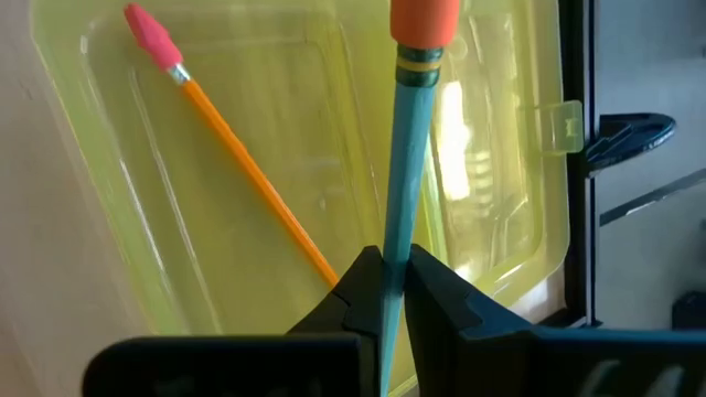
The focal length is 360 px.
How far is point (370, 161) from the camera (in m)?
0.213
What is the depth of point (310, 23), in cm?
18.6
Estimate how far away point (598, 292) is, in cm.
32.8
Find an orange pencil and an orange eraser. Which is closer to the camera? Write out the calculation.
Orange pencil: at (150, 33), depth: about 14.0 cm
Orange eraser: at (423, 18), depth: about 6.2 cm
Comparison: 6.2 < 14.0
Closer: orange eraser
